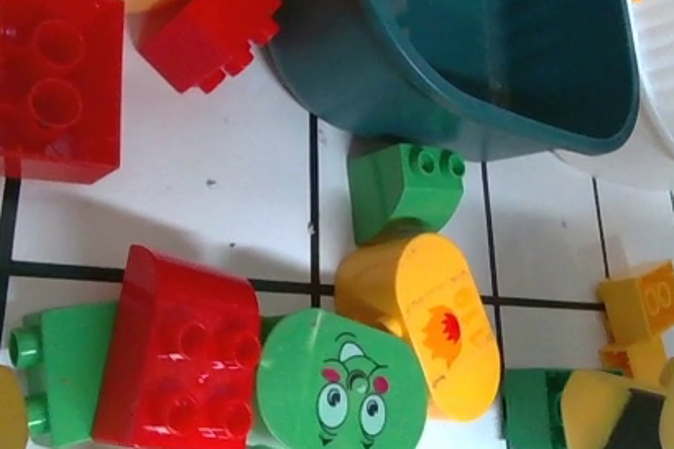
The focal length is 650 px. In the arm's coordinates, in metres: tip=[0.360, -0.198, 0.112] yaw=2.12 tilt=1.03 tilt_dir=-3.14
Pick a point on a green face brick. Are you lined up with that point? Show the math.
Green face brick: at (337, 382)
Spot straight below the gripper: (137, 401)
Gap right in the picture ≈ 0.059 m
Gap up in the picture ≈ 0.006 m
Picture right, in the arm's axes = (cos(yaw), sin(yaw)) = (cos(2.12), sin(2.12)) = (-0.522, 0.853)
Picture up, in the arm's axes = (-sin(yaw), cos(yaw)) = (-0.853, -0.522)
Move = gap right · picture right + gap up · picture up = 0.059 · (-0.522, 0.853) + 0.006 · (-0.853, -0.522) = (-0.036, 0.047) m
New position = tip + move = (0.360, -0.198) + (-0.036, 0.047) = (0.324, -0.151) m
Distance to move = √((-0.036)² + 0.047²) = 0.059 m
Lined up (within 0.02 m)? 0.059 ≥ 0.02, so no
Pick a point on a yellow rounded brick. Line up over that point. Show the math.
Yellow rounded brick: at (428, 316)
Spot straight below the gripper: (137, 401)
Gap right in the picture ≈ 0.096 m
Gap up in the picture ≈ 0.027 m
Picture right, in the arm's axes = (cos(yaw), sin(yaw)) = (cos(2.12), sin(2.12)) = (-0.522, 0.853)
Picture up, in the arm's axes = (-sin(yaw), cos(yaw)) = (-0.853, -0.522)
Move = gap right · picture right + gap up · picture up = 0.096 · (-0.522, 0.853) + 0.027 · (-0.853, -0.522) = (-0.073, 0.068) m
New position = tip + move = (0.360, -0.198) + (-0.073, 0.068) = (0.287, -0.130) m
Distance to move = √((-0.073)² + 0.068²) = 0.100 m
Lined up before moving (within 0.02 m)? 0.100 ≥ 0.02, so no
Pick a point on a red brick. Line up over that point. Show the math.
Red brick: at (181, 349)
Spot straight below the gripper: (137, 401)
Gap right in the picture ≈ 0.007 m
Gap up in the picture ≈ 0.012 m
Picture right, in the arm's axes = (cos(yaw), sin(yaw)) = (cos(2.12), sin(2.12)) = (-0.522, 0.853)
Picture up, in the arm's axes = (-sin(yaw), cos(yaw)) = (-0.853, -0.522)
Move = gap right · picture right + gap up · picture up = 0.007 · (-0.522, 0.853) + 0.012 · (-0.853, -0.522) = (-0.014, 0.000) m
New position = tip + move = (0.360, -0.198) + (-0.014, 0.000) = (0.346, -0.198) m
Distance to move = √((-0.014)² + 0.000²) = 0.014 m
Lined up before moving (within 0.02 m)? 0.014 < 0.02, so yes
